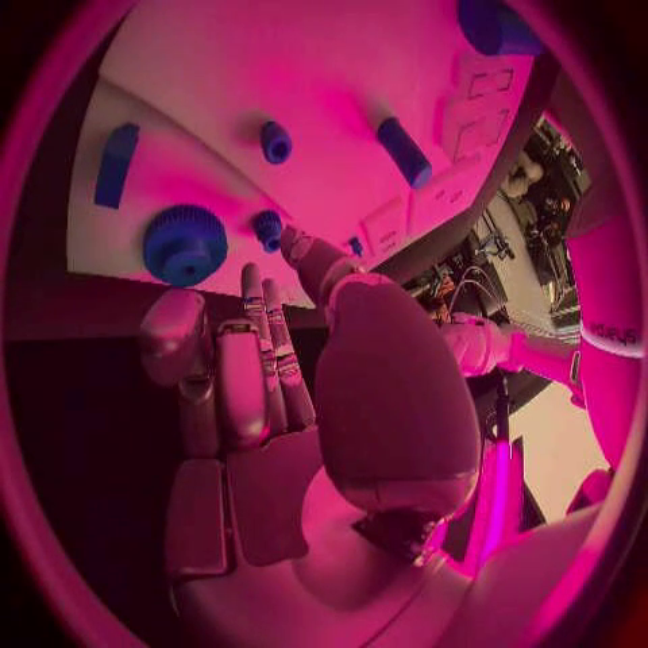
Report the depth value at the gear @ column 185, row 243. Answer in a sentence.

Along the camera's viewing axis, the gear @ column 185, row 243 is 96 mm out.

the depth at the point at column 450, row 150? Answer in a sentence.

The depth of the point at column 450, row 150 is 109 mm.

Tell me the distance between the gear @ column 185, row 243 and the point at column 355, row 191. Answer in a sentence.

The point at column 355, row 191 lies at a distance from the gear @ column 185, row 243 of about 137 mm.

